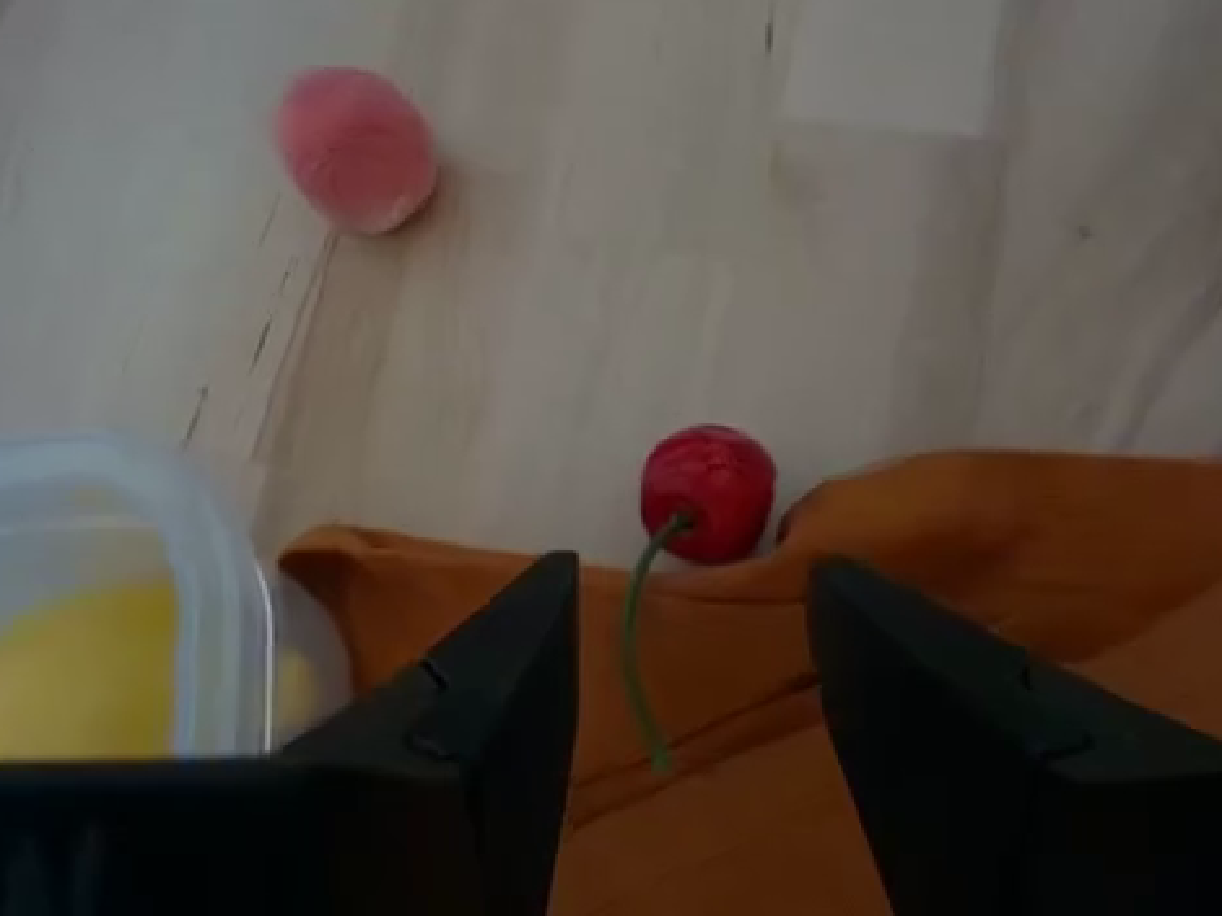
width of the small red fruit located at [709, 470]? Roughly is fine.

2cm

Estimate the distance from the camera to the small red fruit located at [709, 470]. Roughly is fine.

14cm

